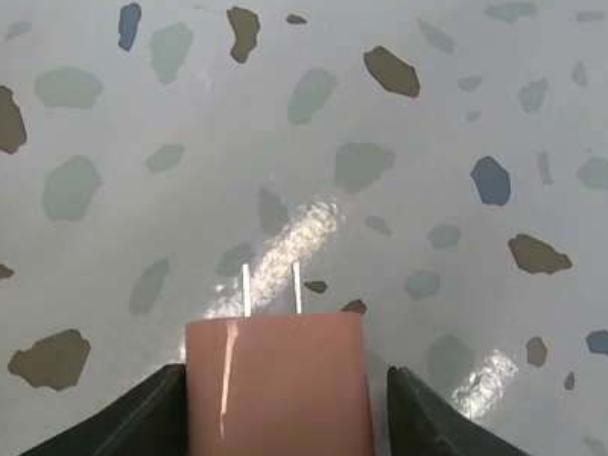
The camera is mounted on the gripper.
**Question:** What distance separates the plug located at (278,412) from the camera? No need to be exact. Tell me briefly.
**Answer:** Maybe 12 cm.

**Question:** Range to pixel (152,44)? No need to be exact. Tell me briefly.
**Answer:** I'd say 18 cm.

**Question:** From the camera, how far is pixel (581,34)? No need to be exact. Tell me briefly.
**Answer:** Depth: 20 cm.

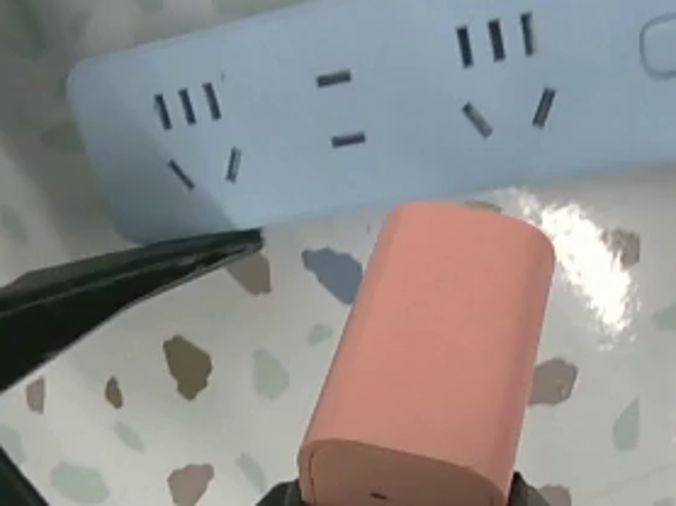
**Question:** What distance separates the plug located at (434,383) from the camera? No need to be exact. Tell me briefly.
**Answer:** Maybe 12 cm.

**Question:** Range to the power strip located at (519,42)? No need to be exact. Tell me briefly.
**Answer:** I'd say 19 cm.

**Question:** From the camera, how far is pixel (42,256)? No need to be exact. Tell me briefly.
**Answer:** Depth: 28 cm.

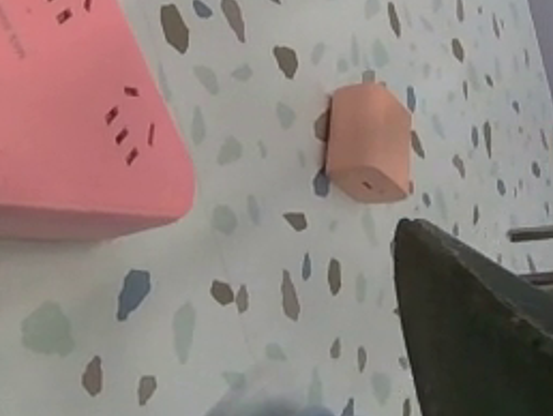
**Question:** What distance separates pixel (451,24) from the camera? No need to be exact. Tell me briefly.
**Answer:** Maybe 55 cm.

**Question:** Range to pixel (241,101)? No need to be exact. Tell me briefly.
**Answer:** I'd say 33 cm.

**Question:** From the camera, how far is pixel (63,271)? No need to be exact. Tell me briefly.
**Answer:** Depth: 24 cm.

